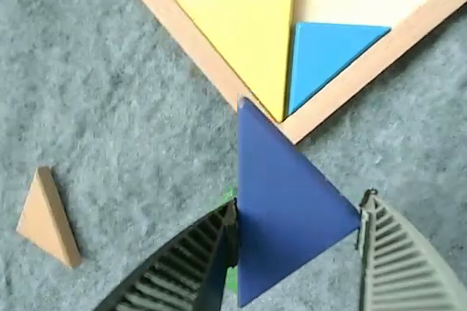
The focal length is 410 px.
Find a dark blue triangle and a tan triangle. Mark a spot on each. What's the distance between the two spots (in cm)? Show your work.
Dark blue triangle: pixel (280, 180), depth ~ 11.7 cm
Tan triangle: pixel (48, 217), depth ~ 18.9 cm
Gap in the image plane ~ 10.5 cm
Depth gap = 18.9 - 11.7 = 7.2 cm
Distance = sqrt(gap in the image plane**2 + depth gap**2) = sqrt(10.5**2 + 7.2**2) = 12.7 cm
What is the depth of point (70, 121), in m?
0.186
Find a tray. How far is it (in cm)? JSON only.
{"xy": [413, 19], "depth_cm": 14.8}
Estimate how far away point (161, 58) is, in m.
0.173
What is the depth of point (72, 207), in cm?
19.6
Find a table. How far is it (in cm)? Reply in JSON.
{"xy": [84, 69], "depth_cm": 18.0}
